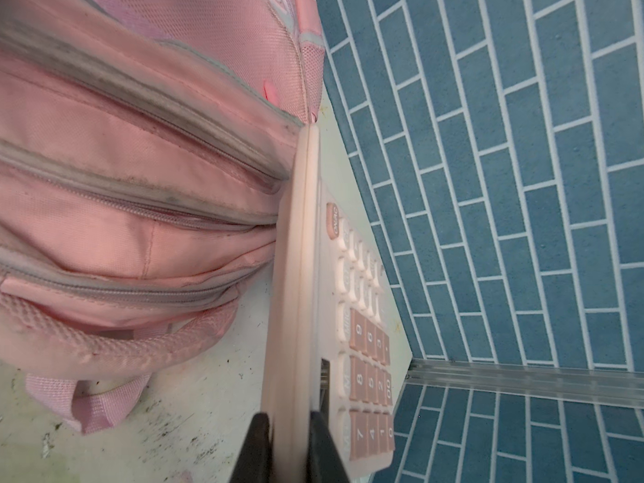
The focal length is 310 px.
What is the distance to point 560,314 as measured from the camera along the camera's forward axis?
20.48 inches

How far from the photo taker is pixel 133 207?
142 millimetres

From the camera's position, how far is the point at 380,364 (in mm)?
174

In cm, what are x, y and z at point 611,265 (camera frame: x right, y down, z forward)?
(38.2, 3.0, 46.7)

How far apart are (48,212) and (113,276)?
3.8cm

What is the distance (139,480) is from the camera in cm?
19.4

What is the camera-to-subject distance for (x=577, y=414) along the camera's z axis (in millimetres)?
508

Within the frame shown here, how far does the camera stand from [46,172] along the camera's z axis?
113 millimetres

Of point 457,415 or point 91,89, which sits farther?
point 457,415

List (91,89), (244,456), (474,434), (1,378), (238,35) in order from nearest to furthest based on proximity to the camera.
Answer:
1. (244,456)
2. (91,89)
3. (1,378)
4. (238,35)
5. (474,434)

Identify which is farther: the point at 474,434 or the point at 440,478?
the point at 474,434

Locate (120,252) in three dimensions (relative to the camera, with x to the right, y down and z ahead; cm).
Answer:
(-10.0, 0.5, 14.2)

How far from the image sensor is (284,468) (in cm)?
7.3

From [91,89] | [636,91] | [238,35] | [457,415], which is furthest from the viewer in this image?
[457,415]

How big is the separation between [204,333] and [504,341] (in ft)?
1.83

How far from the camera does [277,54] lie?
243 millimetres

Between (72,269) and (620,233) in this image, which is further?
(620,233)

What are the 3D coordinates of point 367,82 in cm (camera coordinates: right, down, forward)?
(6.8, -23.4, 51.0)

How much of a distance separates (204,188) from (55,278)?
79 millimetres

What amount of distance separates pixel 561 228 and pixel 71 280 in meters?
0.56

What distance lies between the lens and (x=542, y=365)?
0.56 meters

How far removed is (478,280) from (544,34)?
32.4 centimetres

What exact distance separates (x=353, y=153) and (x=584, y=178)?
1.021ft
